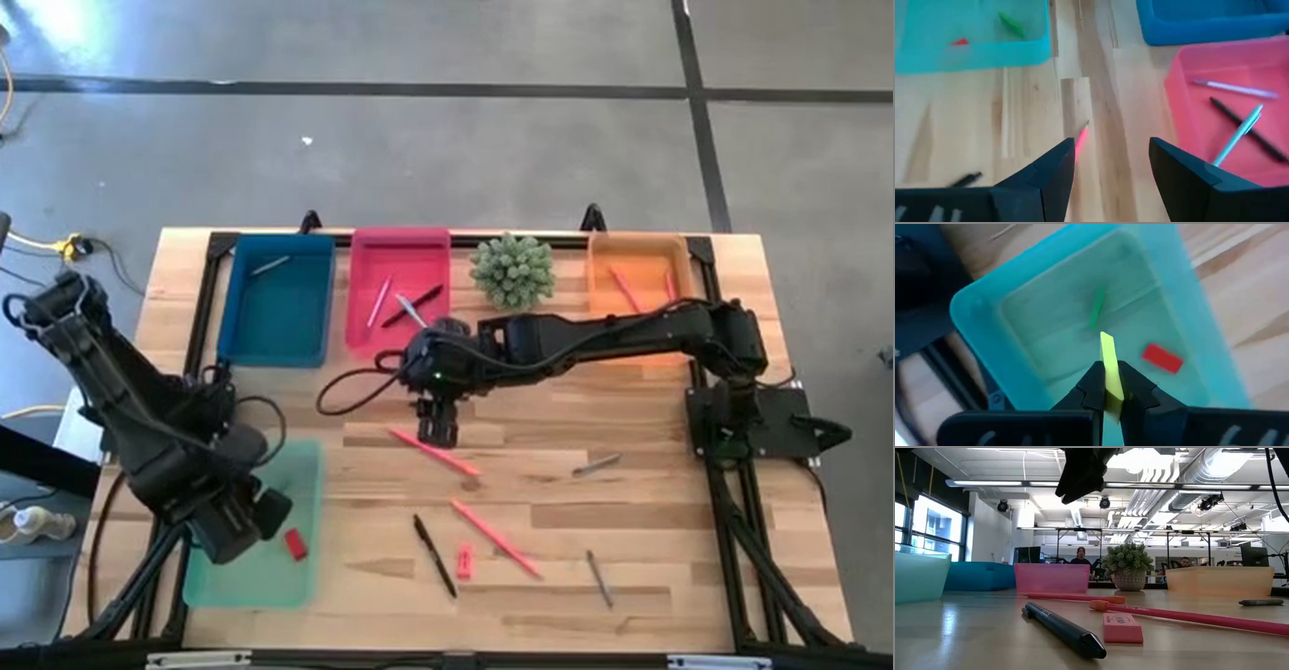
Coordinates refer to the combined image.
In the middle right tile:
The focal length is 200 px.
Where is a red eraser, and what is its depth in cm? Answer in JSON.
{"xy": [1163, 358], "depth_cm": 23.3}
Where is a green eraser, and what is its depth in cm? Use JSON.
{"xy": [1095, 310], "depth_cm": 22.5}
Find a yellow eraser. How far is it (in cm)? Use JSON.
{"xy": [1107, 356], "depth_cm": 10.3}
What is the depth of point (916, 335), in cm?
20.7
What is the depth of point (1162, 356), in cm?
23.2
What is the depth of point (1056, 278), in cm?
21.9
